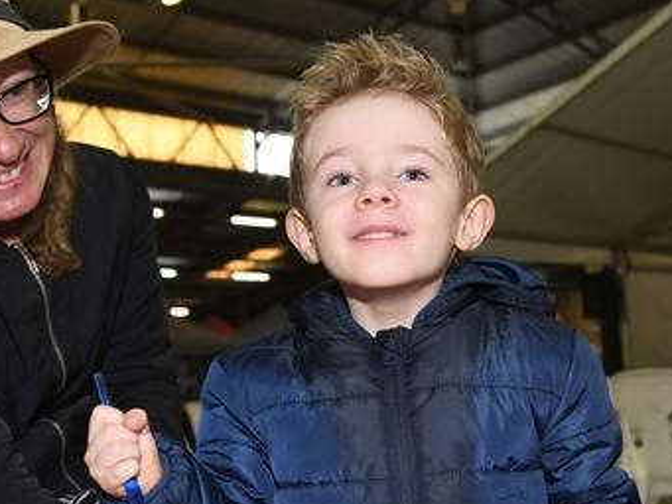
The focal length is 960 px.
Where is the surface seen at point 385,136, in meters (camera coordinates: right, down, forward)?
(0.07, -0.16, 1.37)

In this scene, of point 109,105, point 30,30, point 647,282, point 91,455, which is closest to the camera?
point 91,455

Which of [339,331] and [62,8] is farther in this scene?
[62,8]

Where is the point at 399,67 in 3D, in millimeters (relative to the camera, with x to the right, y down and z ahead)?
(96, -279, 1466)

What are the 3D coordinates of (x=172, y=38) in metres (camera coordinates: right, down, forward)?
(-2.23, -2.92, 13.36)

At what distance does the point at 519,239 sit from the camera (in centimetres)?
926

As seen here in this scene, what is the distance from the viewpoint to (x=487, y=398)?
133 centimetres

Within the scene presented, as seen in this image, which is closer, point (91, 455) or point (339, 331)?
point (91, 455)

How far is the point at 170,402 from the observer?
6.01 feet

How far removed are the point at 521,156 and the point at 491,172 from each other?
29 centimetres

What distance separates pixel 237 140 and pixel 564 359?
14.5 metres

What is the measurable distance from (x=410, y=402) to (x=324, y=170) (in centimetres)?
35

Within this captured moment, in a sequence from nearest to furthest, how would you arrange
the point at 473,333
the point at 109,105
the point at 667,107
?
the point at 473,333 < the point at 667,107 < the point at 109,105

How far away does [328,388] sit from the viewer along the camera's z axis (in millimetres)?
1352

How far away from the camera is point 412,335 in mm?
1363

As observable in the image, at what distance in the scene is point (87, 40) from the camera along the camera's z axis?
180 centimetres

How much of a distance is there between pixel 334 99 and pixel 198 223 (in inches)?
581

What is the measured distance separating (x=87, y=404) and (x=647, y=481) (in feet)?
9.81

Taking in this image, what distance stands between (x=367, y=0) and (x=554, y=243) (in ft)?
17.2

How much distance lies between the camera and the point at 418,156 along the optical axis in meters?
1.37

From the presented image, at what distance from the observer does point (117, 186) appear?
74.2 inches

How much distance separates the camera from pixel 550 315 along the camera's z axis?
1.46m
